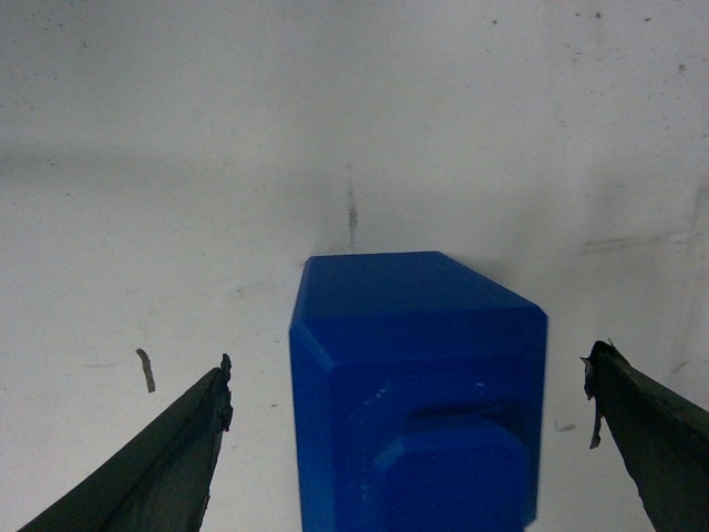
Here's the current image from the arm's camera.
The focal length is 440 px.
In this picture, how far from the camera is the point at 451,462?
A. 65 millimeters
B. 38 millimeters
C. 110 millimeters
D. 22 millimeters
A.
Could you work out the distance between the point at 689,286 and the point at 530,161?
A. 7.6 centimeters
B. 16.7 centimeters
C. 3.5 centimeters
A.
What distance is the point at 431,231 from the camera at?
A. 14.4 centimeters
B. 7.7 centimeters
A.
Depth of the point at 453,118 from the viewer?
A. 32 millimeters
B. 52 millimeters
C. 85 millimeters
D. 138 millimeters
D.
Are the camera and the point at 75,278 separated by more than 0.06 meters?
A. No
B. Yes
B.
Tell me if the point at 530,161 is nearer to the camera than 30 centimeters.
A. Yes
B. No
A.
